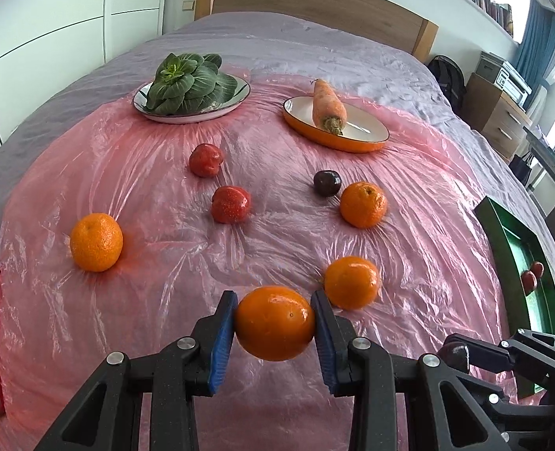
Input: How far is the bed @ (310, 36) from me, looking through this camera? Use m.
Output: 0.882 meters from the camera.
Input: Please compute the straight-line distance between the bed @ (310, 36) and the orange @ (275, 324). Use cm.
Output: The distance is about 123.6 centimeters.
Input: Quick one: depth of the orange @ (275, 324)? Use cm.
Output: I'd estimate 9.2 centimeters.
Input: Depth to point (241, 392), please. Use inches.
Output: Looks like 4.6 inches.
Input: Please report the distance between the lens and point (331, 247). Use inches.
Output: About 7.7 inches.
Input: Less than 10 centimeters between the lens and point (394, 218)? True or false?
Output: false
